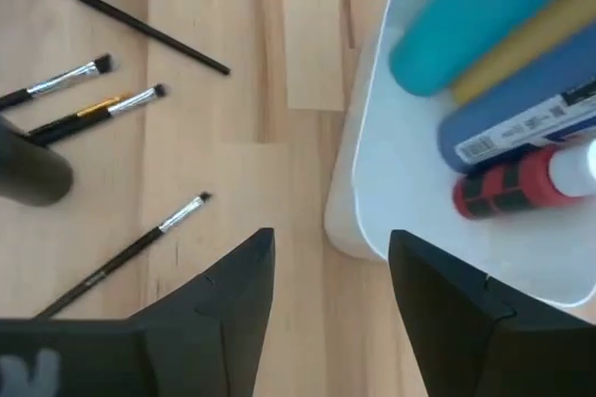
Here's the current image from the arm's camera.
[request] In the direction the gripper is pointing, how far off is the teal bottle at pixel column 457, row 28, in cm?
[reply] 13.2 cm
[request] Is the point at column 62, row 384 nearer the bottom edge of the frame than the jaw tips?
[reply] Yes
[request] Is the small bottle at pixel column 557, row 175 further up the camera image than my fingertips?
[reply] Yes
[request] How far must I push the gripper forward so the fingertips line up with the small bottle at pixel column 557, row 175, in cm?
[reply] 8.3 cm
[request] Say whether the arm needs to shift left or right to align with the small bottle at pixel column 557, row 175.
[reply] Right
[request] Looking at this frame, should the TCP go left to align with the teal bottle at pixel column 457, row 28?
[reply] No
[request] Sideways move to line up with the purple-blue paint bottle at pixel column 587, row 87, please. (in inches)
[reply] Right 4.6 in
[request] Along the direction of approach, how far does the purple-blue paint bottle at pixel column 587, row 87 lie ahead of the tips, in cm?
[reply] 7.2 cm
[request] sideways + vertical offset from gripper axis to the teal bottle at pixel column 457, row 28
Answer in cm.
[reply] Right 7.8 cm / up 7.7 cm
